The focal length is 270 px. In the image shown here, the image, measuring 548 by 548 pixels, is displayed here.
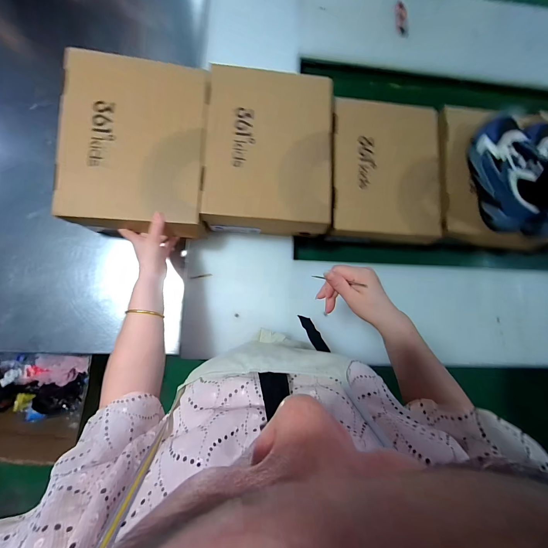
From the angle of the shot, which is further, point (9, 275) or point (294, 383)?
point (9, 275)

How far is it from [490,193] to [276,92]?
509 millimetres

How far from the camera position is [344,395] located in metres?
0.268

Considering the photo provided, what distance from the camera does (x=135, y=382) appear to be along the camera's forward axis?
393 millimetres

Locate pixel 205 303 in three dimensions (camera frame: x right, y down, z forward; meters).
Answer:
(-0.156, 0.067, 0.602)

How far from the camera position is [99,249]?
0.583 metres

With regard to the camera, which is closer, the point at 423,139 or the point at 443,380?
the point at 443,380

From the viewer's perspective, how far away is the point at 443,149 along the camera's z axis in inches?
24.55

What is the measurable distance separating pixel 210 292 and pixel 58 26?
1043 mm

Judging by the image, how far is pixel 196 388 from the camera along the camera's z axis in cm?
29.4

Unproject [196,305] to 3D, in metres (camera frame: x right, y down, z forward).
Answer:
(-0.174, 0.070, 0.600)

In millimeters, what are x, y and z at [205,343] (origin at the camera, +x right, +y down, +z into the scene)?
(-151, 154, 591)

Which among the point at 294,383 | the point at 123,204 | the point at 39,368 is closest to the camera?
the point at 294,383

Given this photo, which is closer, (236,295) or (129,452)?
(129,452)

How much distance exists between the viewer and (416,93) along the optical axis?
29.69 inches

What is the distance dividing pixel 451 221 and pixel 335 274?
20.18 inches

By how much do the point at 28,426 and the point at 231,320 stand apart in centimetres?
96.5

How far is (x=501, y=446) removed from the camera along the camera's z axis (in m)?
0.220

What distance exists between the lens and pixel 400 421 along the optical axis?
9.46 inches

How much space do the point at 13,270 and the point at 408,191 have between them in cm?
87.0

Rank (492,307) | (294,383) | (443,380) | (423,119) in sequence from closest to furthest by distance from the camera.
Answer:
(294,383) → (443,380) → (423,119) → (492,307)

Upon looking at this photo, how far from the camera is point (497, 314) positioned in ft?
2.275

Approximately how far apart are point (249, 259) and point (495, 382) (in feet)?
3.863
